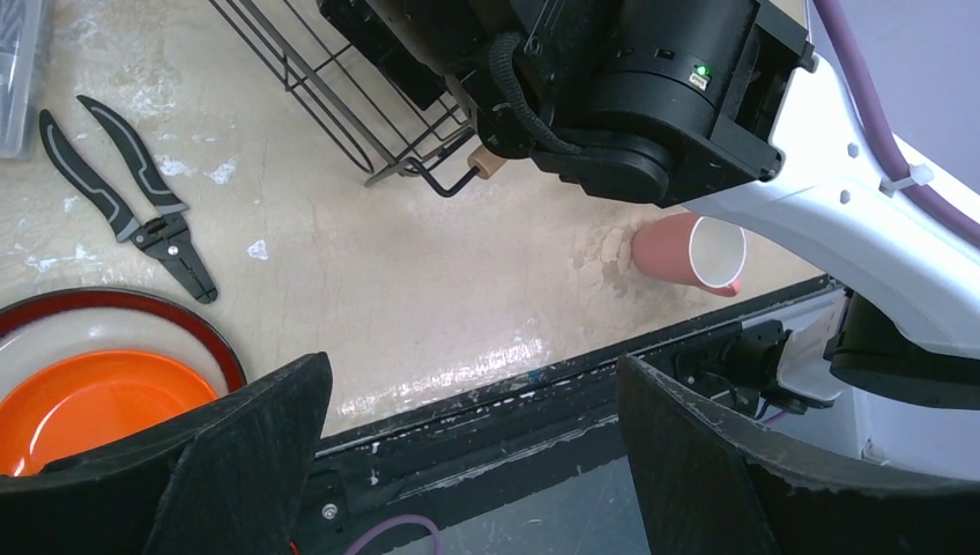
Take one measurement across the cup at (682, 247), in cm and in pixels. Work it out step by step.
Real span ≈ 11.9 cm
Endpoints: (636, 235), (743, 264)
Apparent span = √((743 - 636)² + (264 - 235)²) = 111 px
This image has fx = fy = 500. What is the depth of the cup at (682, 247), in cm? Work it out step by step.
Depth = focal length · real span / apparent span = 500 · 11.9 / 111 = 53.6 cm
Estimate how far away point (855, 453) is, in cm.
78.4
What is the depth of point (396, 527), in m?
0.48
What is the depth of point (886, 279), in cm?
22.9
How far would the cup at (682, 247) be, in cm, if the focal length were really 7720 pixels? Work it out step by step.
Depth = focal length · real span / apparent span = 7720 · 11.9 / 111 = 827.6 cm
